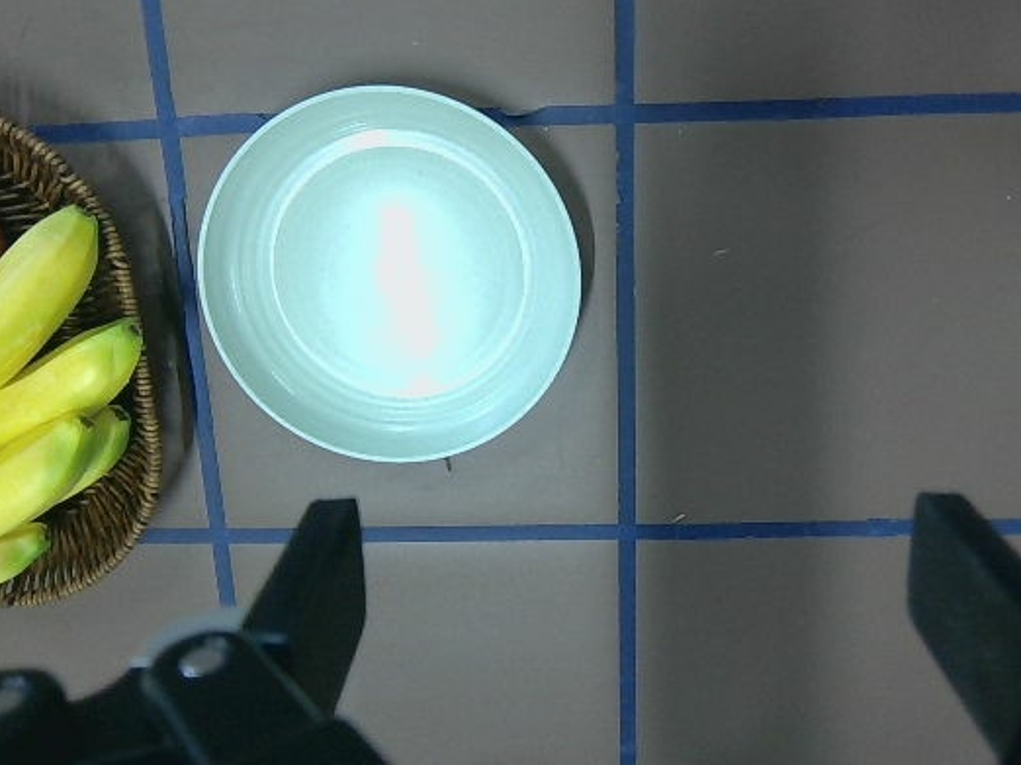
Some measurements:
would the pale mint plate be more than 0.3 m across no
